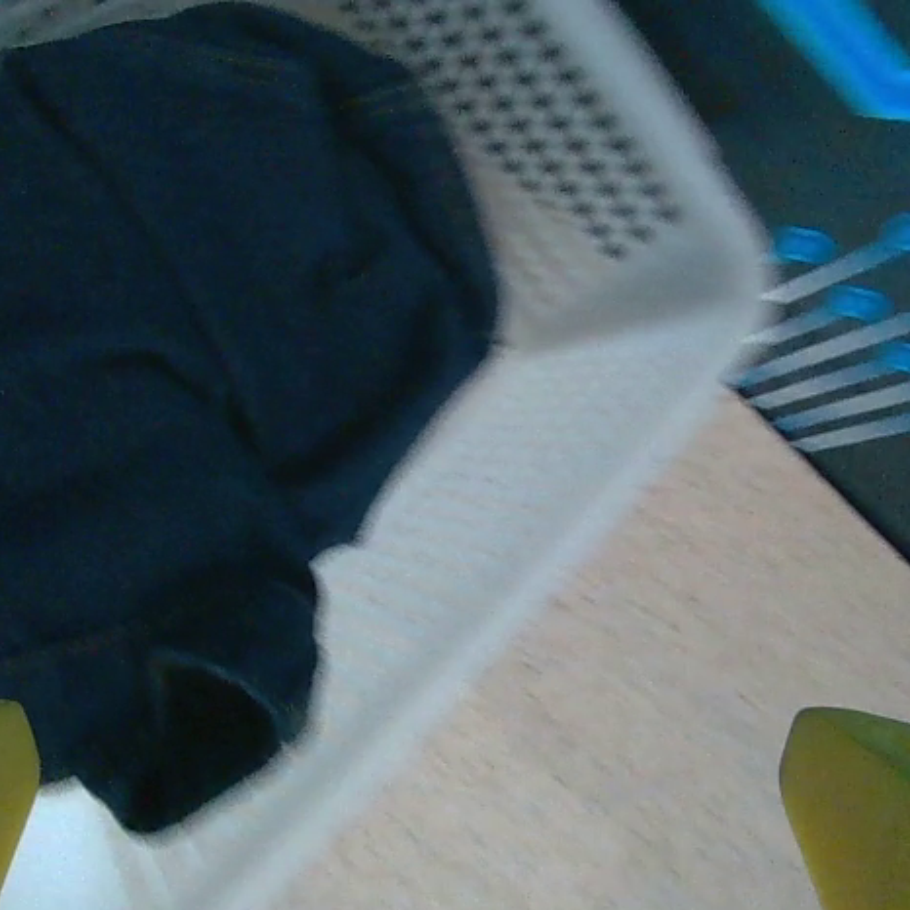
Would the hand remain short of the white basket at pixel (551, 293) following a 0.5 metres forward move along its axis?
No.
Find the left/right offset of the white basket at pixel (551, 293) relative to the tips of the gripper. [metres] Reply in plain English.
Something like 0.061 metres right.
